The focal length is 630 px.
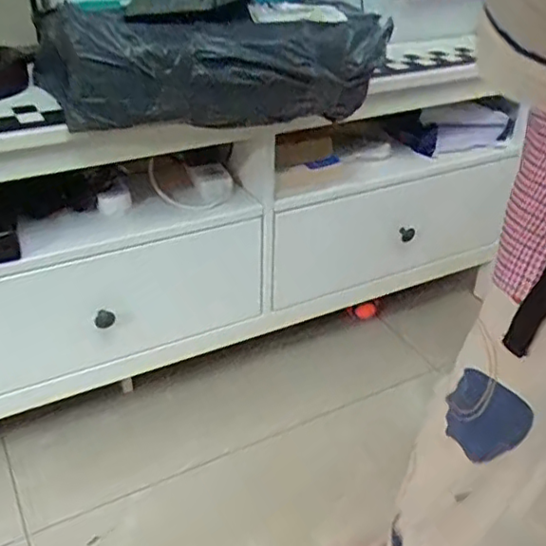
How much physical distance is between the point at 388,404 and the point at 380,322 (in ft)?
0.739

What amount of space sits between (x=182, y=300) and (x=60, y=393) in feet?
0.809

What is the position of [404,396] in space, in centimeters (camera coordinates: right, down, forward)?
(24.5, 22.9, 115.6)

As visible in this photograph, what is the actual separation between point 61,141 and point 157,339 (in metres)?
0.397

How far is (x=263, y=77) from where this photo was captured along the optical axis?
2.499ft

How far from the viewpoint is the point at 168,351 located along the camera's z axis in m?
1.075

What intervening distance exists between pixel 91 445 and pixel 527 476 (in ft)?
2.366

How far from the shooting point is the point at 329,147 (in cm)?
104.2

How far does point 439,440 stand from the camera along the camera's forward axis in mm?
622

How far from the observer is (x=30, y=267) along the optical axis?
0.887 m

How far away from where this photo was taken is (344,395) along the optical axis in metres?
1.176

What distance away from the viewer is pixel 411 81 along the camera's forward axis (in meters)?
1.038

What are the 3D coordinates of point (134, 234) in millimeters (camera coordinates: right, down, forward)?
(-210, -59, 953)

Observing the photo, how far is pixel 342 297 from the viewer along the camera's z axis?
1.203 m

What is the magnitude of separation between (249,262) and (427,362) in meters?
0.417

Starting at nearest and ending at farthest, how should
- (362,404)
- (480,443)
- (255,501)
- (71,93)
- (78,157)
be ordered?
(480,443)
(71,93)
(78,157)
(255,501)
(362,404)

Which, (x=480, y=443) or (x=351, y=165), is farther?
(x=351, y=165)

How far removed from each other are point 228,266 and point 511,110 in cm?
65.1

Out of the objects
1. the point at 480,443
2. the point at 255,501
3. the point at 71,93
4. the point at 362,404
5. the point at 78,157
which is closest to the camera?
the point at 480,443

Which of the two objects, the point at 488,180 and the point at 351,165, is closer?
the point at 351,165

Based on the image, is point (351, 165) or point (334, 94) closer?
point (334, 94)

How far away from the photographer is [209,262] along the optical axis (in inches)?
40.11

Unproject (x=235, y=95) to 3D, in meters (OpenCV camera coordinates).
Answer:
(-0.046, -0.214, 0.759)
